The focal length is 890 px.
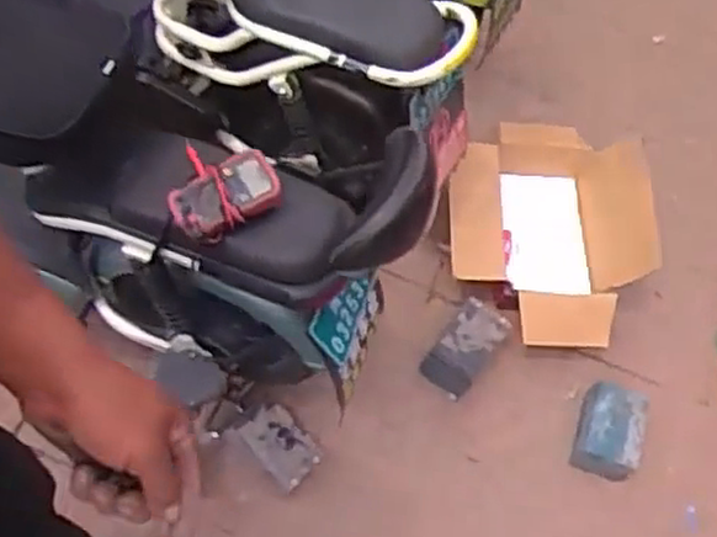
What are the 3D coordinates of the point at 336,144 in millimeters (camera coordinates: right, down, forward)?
(-37, -211, 1524)

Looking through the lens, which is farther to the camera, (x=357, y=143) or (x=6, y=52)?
(x=357, y=143)

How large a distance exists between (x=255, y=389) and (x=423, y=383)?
0.33 metres

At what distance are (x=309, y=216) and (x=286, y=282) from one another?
0.10 m

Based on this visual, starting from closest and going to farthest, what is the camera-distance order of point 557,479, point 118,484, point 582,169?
point 118,484, point 557,479, point 582,169

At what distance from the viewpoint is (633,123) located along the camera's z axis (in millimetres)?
2148

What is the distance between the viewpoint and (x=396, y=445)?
5.498 feet

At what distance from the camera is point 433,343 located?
1.79m

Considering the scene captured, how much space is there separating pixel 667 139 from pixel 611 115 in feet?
0.47

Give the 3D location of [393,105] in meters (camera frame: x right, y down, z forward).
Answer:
(0.056, -0.261, 1.436)

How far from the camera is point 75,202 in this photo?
115.1 centimetres

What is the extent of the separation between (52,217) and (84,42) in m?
0.26

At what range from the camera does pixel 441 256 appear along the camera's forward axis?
5.847 feet

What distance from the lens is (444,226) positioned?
5.821ft

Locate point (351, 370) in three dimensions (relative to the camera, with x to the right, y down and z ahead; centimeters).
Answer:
(-1.0, 15.1, 132.1)

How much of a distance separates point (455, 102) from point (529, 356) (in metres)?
0.55

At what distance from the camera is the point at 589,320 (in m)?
1.73

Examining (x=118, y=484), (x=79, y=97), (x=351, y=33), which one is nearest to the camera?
(x=118, y=484)

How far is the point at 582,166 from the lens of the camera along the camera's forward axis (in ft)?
6.19

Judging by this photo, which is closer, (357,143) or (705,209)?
(357,143)

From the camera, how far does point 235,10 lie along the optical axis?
1364mm

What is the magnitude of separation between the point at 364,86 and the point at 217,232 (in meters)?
0.47

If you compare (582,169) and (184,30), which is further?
(582,169)
